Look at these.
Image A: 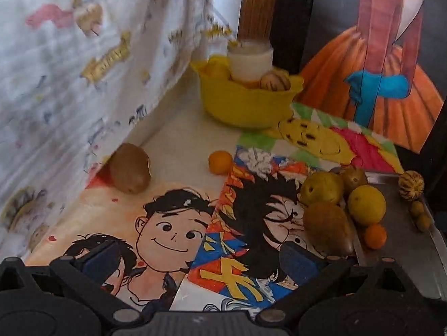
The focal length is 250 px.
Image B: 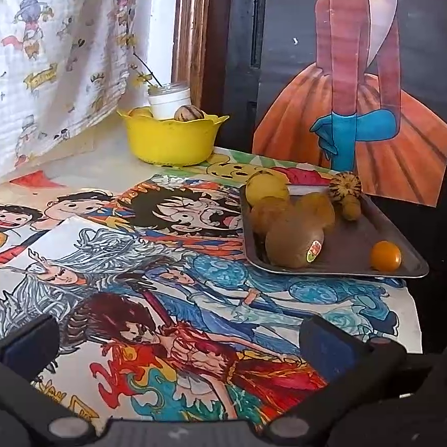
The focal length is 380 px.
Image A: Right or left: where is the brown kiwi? left
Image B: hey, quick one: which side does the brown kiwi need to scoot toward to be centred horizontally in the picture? left
